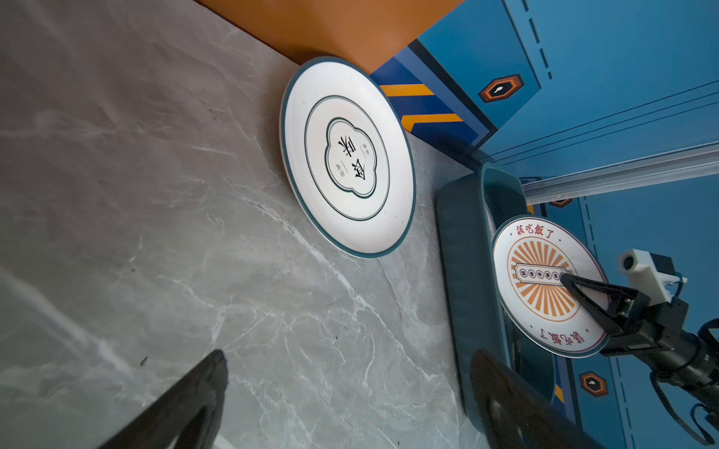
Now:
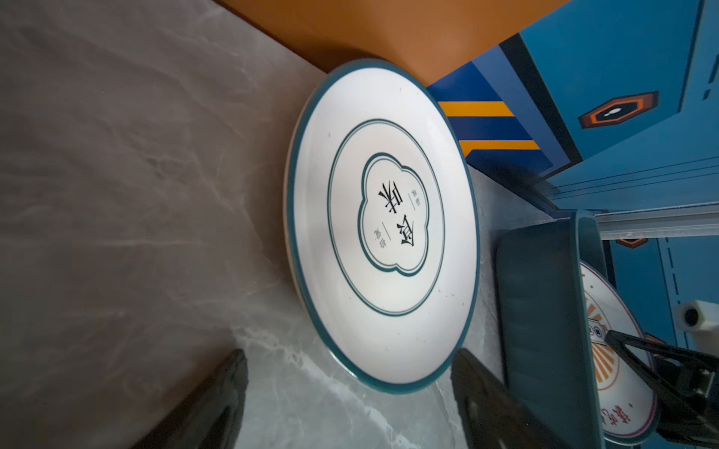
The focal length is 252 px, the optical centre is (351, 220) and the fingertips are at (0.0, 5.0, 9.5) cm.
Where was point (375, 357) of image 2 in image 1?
[340, 234]
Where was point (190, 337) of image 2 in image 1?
[235, 201]
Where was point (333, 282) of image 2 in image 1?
[310, 188]
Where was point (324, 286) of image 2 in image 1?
[306, 188]
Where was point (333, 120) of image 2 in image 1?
[306, 94]
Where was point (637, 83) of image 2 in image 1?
[502, 69]
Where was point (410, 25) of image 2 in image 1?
[351, 35]
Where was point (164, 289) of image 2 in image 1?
[220, 175]
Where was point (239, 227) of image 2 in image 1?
[254, 150]
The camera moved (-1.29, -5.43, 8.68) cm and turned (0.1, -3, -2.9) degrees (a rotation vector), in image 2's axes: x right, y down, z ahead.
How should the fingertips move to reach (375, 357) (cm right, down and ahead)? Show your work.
Match in image 1: (340, 234)
Lens distortion: small
Without the rotation = (340, 234) rotated by (-0.1, 3, 2.9) degrees = (352, 234)
Shift in y = 234 − 357 = -123 px
Pixels from centre = 234 − 220 = 14 px
Depth = (focal length × move down − pixels from centre × move ahead) / shift = (252 × (-5.43) − 14 × 8.68) / (-123) = (-1368.36 − 121.52) / (-123) = -1489.88 / (-123) = 12.1 cm
Right of the camera ≈ 1.1 cm
Down from the camera ≈ 6.2 cm
From the fingertips = (right, down, depth) − fingertips = (1.1, 6.2, 12.1) − (0.0, 5.0, 9.5) = (1.1, 1.2, 2.6) cm
Is that point where the fingertips would close? no
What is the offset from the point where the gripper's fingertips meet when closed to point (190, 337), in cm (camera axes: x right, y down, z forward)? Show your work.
Match in image 1: (235, 201)
Lens distortion: small
Without the rotation = (235, 201) rotated by (-0.1, 3, 2.9) degrees = (252, 196)
Shift in y = 196 − 337 = -141 px
Pixels from centre = 196 − 220 = -24 px
Depth = (focal length × move down − pixels from centre × move ahead) / shift = (252 × (-5.43) − (-24) × 8.68) / (-141) = (-1368.36 − (-208.32)) / (-141) = -1160.04 / (-141) = 8.2 cm
Right of the camera ≈ -5.2 cm
Down from the camera ≈ 3.6 cm
From the fingertips = (right, down, depth) − fingertips = (-5.2, 3.6, 8.2) − (0.0, 5.0, 9.5) = (-5.2, -1.4, -1.3) cm
Is that point where the fingertips would close? no
